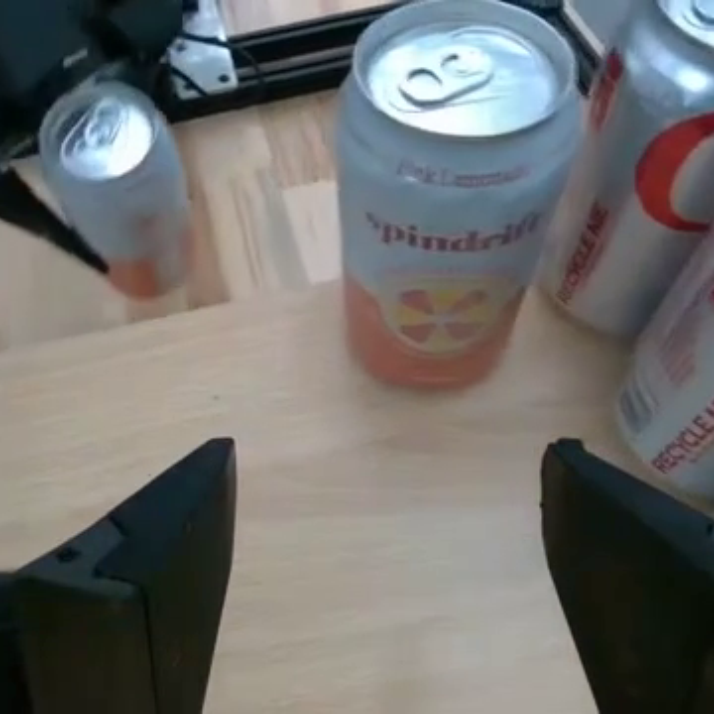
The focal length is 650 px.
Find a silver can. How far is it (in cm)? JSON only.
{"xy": [108, 145], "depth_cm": 29.2}
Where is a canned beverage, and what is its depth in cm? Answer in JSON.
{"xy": [459, 127], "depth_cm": 15.0}
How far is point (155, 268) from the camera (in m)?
0.359
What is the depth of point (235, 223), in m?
0.489
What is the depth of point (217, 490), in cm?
8.7
